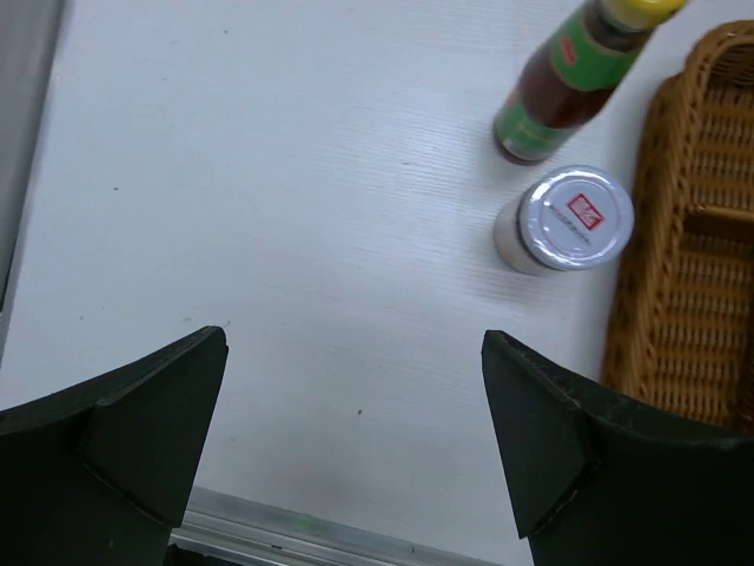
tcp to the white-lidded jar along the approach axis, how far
11.5 cm
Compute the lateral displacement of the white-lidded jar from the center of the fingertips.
right 12.2 cm
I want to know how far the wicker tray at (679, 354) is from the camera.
34.3 cm
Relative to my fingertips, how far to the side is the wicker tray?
right 23.8 cm
